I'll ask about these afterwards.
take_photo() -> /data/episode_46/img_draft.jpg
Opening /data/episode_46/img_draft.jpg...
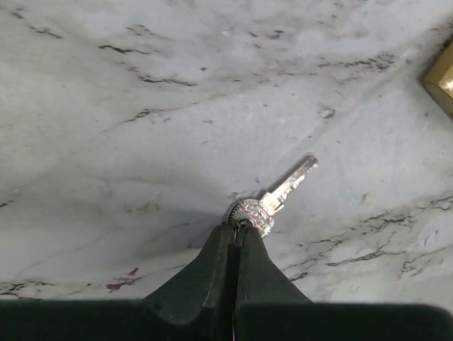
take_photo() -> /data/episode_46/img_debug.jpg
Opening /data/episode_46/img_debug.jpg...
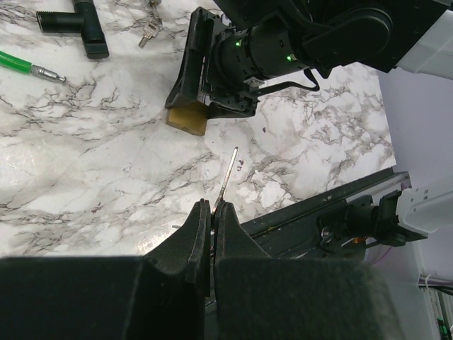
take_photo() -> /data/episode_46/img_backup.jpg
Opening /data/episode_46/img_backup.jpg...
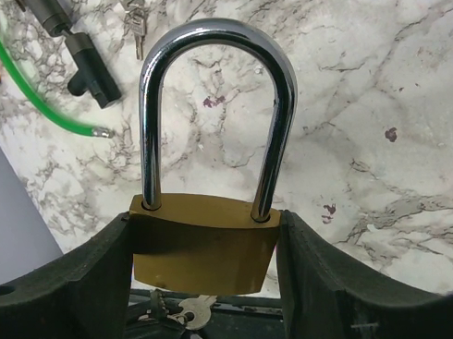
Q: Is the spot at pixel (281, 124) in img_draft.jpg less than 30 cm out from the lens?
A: yes
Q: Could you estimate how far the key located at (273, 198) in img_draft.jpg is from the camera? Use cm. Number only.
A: 15.1
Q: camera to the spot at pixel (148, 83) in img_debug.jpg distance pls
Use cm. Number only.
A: 37.1
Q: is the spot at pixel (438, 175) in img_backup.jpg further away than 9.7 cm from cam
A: yes
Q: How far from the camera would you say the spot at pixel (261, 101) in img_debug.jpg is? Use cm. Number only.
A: 48.4
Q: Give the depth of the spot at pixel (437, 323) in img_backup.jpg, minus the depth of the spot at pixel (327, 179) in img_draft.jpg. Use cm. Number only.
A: -11.5
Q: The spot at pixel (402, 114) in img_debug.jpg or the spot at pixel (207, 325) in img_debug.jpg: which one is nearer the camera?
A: spot at pixel (207, 325) in img_debug.jpg
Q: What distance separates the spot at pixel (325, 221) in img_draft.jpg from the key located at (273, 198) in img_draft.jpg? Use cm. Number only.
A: 3.1
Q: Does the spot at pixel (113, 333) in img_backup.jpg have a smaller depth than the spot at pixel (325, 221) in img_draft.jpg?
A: yes
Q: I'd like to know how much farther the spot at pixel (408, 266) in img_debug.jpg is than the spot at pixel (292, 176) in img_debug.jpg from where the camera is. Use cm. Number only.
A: 20.7
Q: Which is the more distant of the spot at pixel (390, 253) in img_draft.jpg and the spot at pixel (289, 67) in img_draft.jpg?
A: spot at pixel (390, 253) in img_draft.jpg
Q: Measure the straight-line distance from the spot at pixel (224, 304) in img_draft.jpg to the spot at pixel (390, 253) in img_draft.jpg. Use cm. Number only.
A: 12.7
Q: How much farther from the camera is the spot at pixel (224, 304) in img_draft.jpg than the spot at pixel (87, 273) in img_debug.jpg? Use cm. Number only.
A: 6.0
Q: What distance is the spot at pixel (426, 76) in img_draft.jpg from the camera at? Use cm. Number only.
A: 14.0
